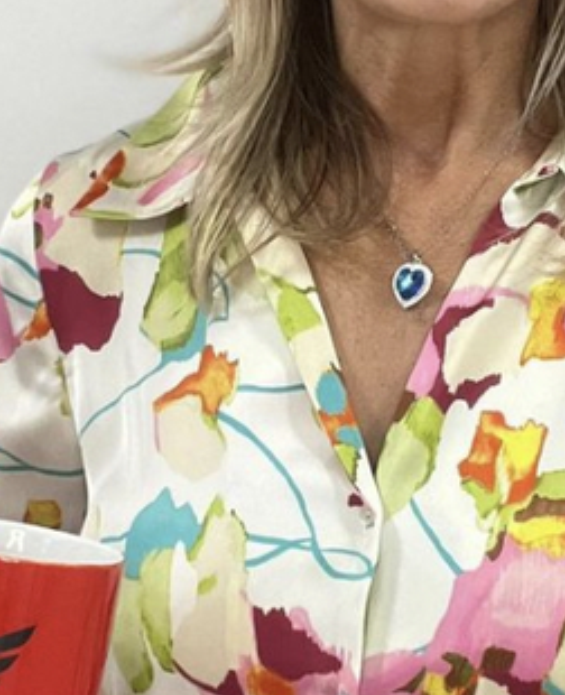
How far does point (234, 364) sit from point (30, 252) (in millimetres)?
151

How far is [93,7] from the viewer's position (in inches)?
74.6

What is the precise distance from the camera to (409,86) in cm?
99

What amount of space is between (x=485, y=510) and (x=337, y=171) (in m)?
0.26

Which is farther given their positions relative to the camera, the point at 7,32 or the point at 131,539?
the point at 7,32

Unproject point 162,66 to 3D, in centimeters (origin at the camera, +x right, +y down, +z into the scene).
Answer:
(-8, -18, 107)

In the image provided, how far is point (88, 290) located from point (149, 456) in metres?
0.11

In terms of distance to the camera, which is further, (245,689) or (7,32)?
(7,32)

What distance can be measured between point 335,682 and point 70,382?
24 centimetres

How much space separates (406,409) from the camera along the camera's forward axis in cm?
87

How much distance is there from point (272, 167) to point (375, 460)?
0.64 feet

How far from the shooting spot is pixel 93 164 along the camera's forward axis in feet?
3.28

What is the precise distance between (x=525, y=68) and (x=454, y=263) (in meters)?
0.14

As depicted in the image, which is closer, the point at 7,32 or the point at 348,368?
the point at 348,368

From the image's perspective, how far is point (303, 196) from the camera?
0.97m

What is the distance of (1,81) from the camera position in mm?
1922

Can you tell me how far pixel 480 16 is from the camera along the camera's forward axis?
2.97 ft

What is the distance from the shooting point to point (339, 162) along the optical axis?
100 centimetres

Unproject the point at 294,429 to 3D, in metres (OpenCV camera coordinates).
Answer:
(0.01, 0.04, 0.88)

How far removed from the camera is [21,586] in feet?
2.21

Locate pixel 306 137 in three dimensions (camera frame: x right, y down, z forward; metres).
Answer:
(0.01, -0.13, 1.01)
